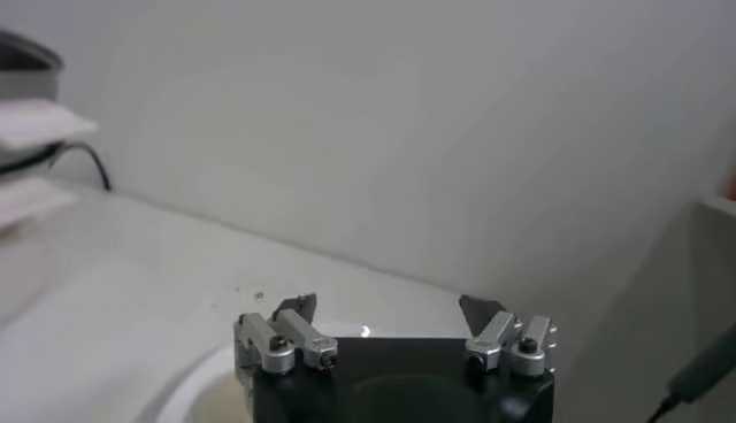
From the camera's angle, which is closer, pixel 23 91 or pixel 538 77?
pixel 23 91

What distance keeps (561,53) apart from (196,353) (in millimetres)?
571

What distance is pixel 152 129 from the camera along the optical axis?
0.559 meters

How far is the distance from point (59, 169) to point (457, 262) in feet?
2.136

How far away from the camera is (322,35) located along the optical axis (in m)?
0.505

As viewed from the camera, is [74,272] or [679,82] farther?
[679,82]

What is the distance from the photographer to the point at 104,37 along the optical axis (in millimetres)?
519

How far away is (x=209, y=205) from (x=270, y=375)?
1.693ft

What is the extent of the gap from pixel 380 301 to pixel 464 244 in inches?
6.82

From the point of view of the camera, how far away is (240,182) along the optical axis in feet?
1.913

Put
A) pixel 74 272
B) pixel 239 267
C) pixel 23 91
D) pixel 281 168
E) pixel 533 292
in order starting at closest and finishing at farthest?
pixel 23 91, pixel 74 272, pixel 239 267, pixel 281 168, pixel 533 292

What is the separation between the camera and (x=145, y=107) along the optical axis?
0.549m

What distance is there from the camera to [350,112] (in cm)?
54.0

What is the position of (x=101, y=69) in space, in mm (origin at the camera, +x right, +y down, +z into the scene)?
(-387, -205, 533)

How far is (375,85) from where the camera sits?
0.526 meters

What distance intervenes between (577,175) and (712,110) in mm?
196

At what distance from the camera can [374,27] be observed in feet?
1.639

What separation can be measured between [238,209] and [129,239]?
15.6 cm

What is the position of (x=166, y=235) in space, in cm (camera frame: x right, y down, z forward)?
(-29.2, 3.1, 53.0)

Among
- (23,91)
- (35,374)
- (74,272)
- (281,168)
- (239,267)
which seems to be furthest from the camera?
(281,168)

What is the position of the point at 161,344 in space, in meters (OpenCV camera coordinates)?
(-0.202, 0.125, 0.358)

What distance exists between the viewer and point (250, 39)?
1.677 ft
